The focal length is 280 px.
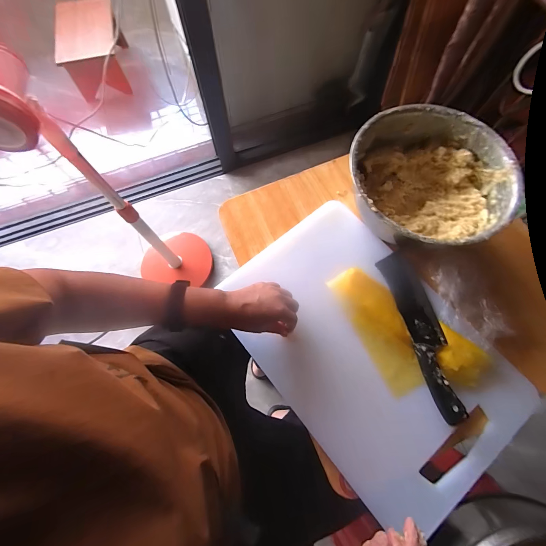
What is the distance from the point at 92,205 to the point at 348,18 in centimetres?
125.0

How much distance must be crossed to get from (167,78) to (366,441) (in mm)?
1732

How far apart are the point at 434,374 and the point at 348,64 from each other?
1.25m

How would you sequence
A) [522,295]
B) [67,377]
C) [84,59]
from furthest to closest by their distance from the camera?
[84,59], [522,295], [67,377]

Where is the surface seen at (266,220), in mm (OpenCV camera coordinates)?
(-13, -106, 556)

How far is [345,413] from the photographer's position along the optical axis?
0.44 m

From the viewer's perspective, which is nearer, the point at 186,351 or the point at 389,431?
the point at 389,431

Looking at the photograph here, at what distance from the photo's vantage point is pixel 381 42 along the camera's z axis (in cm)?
104.7

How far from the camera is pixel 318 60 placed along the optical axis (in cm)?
117.2

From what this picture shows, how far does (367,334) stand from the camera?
0.46m

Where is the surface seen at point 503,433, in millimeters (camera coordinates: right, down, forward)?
(360, 250, 432)

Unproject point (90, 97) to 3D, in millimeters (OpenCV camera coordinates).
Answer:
(-888, -853, 1347)

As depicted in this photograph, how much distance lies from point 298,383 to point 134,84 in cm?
160.1

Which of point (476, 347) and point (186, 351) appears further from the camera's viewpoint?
point (186, 351)

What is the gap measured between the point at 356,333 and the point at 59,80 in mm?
1683

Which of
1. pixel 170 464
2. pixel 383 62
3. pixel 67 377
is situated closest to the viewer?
pixel 67 377

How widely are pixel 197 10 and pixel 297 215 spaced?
4.118 feet

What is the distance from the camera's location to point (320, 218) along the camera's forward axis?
0.54 meters

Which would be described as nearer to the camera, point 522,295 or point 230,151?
point 522,295

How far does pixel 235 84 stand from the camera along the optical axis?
1.41 m

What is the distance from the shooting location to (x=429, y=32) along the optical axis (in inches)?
32.31

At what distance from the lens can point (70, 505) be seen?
0.544 ft

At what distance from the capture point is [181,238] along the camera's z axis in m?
1.07
